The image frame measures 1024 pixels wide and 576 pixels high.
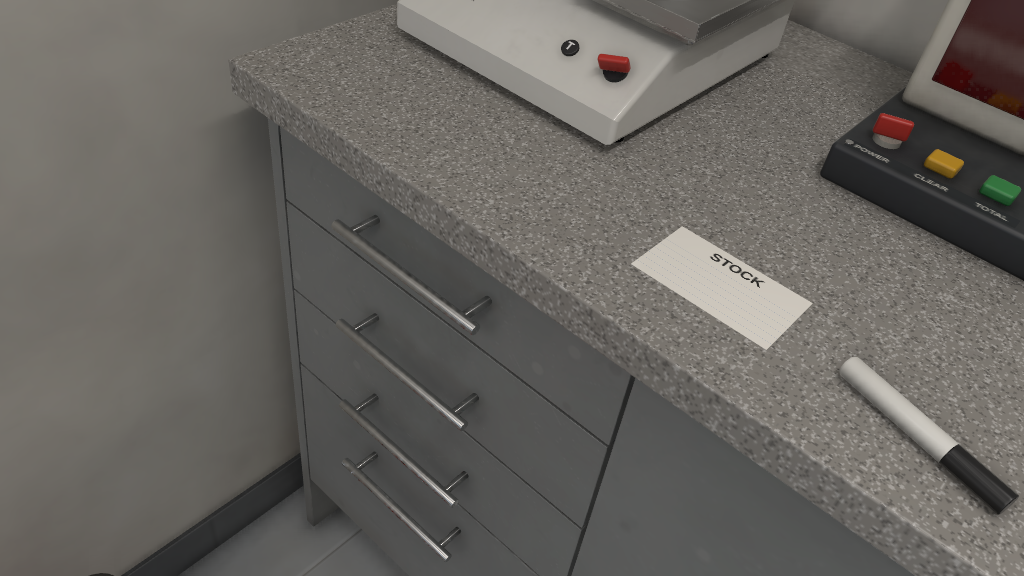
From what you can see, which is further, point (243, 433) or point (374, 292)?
point (243, 433)

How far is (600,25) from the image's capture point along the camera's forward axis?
0.812 meters

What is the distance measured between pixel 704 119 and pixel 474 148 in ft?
0.832

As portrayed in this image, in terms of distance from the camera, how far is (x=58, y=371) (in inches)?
38.79

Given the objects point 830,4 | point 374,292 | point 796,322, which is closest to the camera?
point 796,322

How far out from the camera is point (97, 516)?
3.841 ft

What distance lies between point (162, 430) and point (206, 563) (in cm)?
34.8

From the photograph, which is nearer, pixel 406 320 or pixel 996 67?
pixel 996 67

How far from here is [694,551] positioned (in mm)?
756

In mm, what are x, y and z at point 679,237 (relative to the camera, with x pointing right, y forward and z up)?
(143, 712, 43)

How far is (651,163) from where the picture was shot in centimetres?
79.2

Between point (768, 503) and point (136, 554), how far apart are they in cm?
102.5

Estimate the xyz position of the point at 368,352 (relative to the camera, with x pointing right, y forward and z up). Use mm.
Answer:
(-158, 920, -71)

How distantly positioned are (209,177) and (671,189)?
56.2 centimetres

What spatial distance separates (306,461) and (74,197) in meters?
0.612

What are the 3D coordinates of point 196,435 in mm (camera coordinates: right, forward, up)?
(-468, 1240, -219)

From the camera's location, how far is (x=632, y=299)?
64.9 cm

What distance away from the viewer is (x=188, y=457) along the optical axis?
1253 millimetres

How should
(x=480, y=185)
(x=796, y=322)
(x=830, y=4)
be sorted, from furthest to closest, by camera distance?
1. (x=830, y=4)
2. (x=480, y=185)
3. (x=796, y=322)

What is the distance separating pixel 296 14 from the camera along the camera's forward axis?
3.182 ft

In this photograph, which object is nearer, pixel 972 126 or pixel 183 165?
pixel 972 126

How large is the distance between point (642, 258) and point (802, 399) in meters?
0.171

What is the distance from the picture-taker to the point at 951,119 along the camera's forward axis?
2.708 ft
